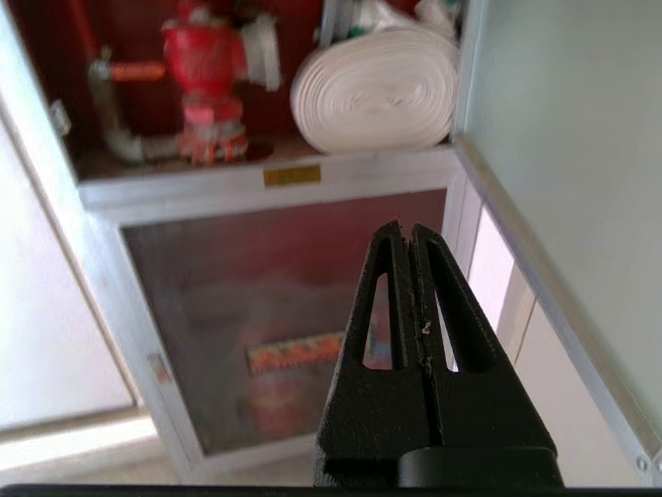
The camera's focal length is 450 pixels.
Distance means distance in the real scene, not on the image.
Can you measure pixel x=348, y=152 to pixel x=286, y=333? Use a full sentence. Pixel x=348, y=152 and pixel x=286, y=333 sit about 40.2 cm from each other.
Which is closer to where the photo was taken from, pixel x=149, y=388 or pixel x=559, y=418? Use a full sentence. Depth-wise, of pixel x=149, y=388 and pixel x=559, y=418, the nearer is pixel x=559, y=418.
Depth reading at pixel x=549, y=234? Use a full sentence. The camera's distance to pixel x=549, y=234 comes out to 47.9 cm.
